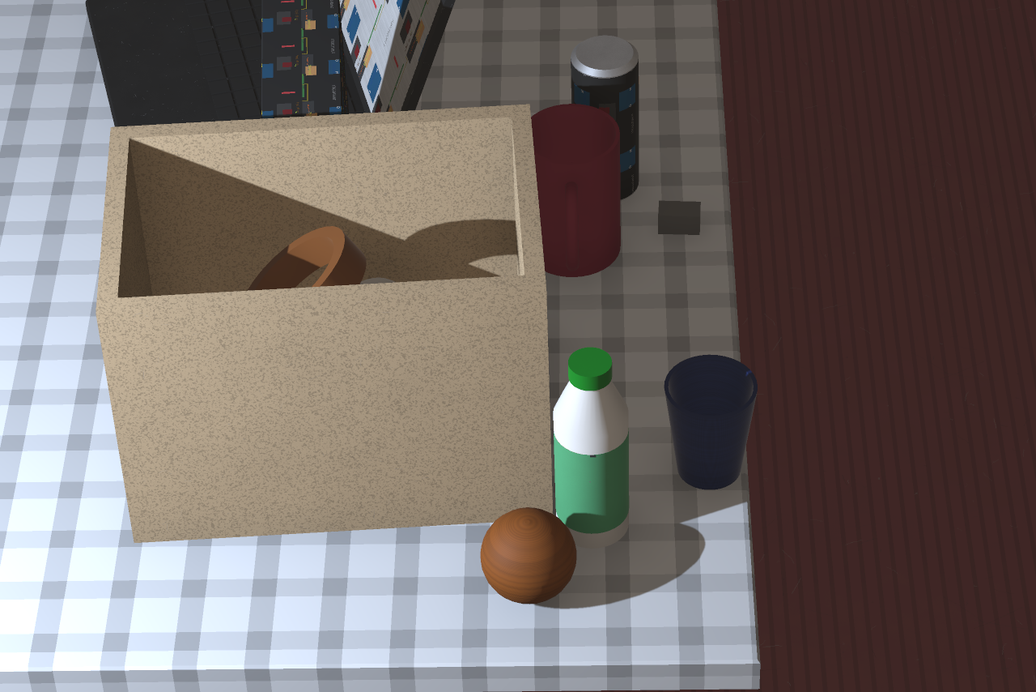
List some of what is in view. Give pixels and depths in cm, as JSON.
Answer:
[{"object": "block", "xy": [679, 217], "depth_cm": 233.3}, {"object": "mug", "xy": [578, 188], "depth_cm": 225.0}]

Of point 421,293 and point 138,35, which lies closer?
point 421,293

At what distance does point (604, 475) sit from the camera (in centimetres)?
204.6

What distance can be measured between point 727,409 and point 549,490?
0.147 m

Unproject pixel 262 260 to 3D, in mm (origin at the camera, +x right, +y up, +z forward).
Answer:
(-189, 63, 2183)

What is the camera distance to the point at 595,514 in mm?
2070

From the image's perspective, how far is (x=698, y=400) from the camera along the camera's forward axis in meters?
2.139

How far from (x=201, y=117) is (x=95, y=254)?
0.174 meters

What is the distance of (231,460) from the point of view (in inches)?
81.11

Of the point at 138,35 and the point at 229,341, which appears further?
the point at 138,35

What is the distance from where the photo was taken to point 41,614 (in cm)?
206.1

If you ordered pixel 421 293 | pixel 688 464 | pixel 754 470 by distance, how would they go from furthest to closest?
1. pixel 754 470
2. pixel 688 464
3. pixel 421 293

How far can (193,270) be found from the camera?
7.171 feet

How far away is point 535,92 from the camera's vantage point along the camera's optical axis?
2.486 metres

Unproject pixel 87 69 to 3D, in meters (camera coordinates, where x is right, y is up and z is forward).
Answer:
(-0.368, 0.237, 2.528)

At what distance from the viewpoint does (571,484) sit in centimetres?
205.7

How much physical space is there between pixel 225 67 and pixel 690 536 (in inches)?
26.11

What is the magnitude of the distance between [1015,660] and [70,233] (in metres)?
1.026
